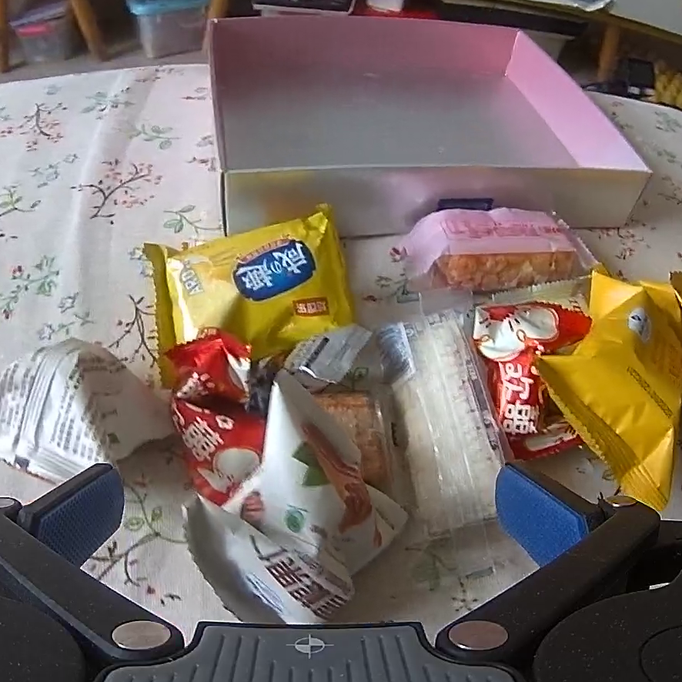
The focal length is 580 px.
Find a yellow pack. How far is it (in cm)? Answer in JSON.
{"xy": [256, 282], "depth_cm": 23.1}
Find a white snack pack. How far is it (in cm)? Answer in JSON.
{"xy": [302, 490], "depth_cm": 16.2}
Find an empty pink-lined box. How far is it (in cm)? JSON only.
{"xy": [419, 105], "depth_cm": 38.5}
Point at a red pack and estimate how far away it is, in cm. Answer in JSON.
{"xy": [218, 421], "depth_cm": 19.5}
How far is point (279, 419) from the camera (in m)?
0.177
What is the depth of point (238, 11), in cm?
100.2
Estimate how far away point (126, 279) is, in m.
0.276
